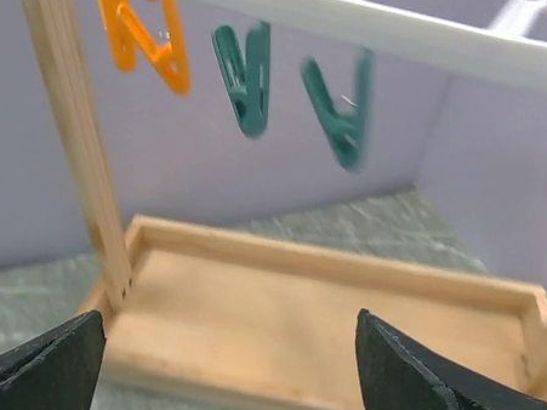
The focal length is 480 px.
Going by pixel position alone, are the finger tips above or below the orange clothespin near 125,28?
below
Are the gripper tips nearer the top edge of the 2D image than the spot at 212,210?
no
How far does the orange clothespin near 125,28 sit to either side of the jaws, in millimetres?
66 to the left
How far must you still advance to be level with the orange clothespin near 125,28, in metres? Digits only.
0.205
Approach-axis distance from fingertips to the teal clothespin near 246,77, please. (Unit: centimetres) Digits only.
14.8
